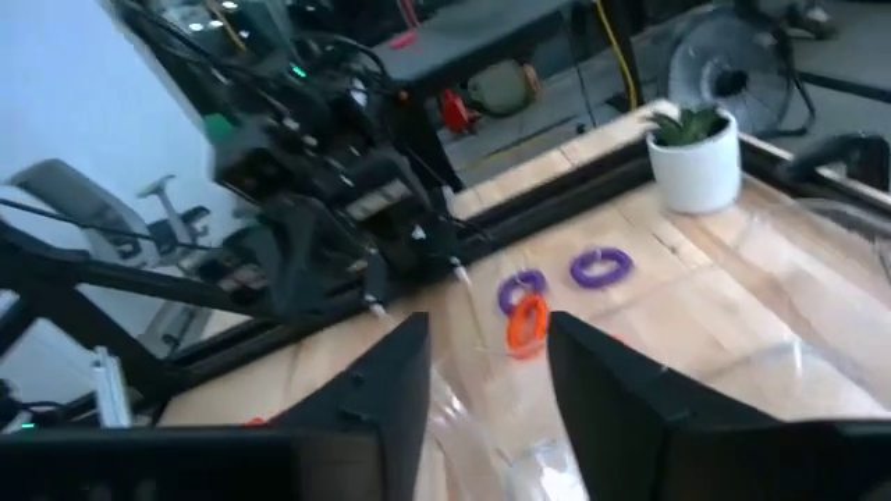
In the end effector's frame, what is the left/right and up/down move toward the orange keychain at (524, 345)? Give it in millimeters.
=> Right: 53 millimeters, down: 161 millimeters.
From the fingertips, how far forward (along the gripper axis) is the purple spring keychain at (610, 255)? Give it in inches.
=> 12.5 inches.
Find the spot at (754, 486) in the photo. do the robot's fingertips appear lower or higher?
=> Higher.
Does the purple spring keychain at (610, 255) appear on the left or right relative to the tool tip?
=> Right.
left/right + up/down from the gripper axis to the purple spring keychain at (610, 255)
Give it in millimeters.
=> Right: 145 millimeters, down: 102 millimeters.
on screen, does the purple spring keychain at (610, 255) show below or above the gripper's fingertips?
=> Above.
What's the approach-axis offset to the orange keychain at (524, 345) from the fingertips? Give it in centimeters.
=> 24.9 centimeters.
